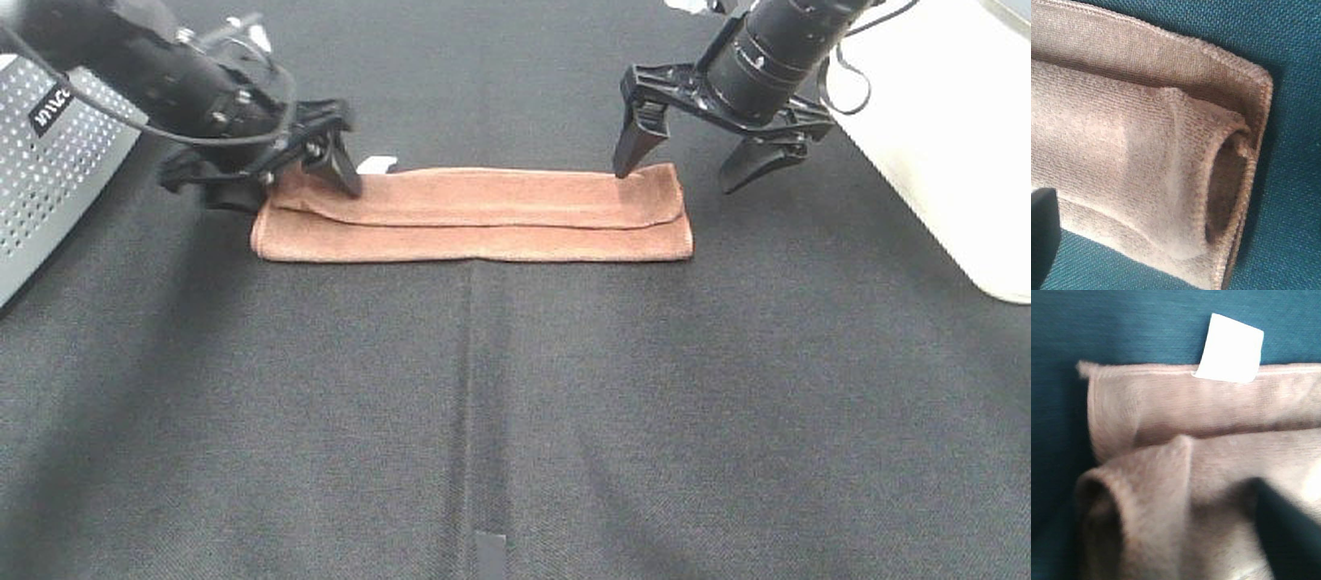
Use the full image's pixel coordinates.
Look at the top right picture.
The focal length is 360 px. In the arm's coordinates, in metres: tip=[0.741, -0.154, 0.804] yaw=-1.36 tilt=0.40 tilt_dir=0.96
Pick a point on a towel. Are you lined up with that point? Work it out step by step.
Towel: pixel (1102, 137)
Going straight down, the gripper lands at: (1190, 210)
Offset right in the picture: about -0.039 m
Offset up in the picture: about 0.022 m
Picture right, in the arm's axes = (cos(yaw), sin(yaw)) = (cos(-1.36), sin(-1.36)) = (0.209, -0.978)
Picture up, in the arm's axes = (-sin(yaw), cos(yaw)) = (0.978, 0.209)
Move = offset right * picture right + offset up * picture up = -0.039 * (0.209, -0.978) + 0.022 * (0.978, 0.209) = (0.013, 0.043) m
Target = tip + move = (0.741, -0.154) + (0.013, 0.043) = (0.754, -0.111) m
Distance to move = sqrt(0.013^2 + 0.043^2) = 0.045 m
Lined up (within 0.02 m)? 0.045 >= 0.02, so no
